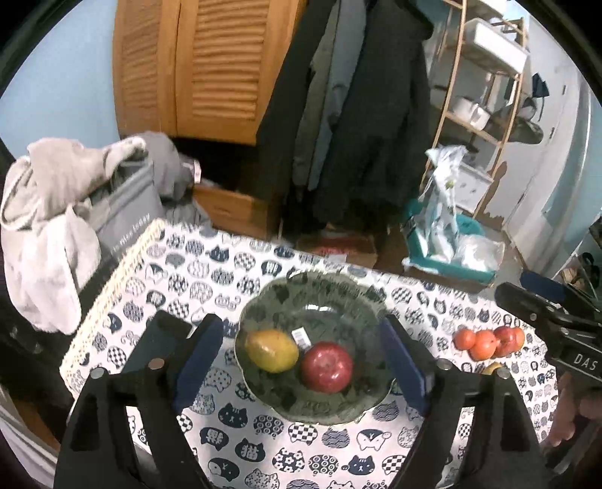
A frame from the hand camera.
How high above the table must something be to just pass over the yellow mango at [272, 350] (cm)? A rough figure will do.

5 centimetres

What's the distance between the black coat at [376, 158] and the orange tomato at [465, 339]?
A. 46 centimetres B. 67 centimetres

A

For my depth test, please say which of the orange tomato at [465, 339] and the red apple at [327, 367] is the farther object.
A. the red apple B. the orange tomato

B

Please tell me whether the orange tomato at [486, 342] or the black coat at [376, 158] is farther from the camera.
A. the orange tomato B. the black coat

B

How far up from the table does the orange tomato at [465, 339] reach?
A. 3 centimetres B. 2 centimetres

A

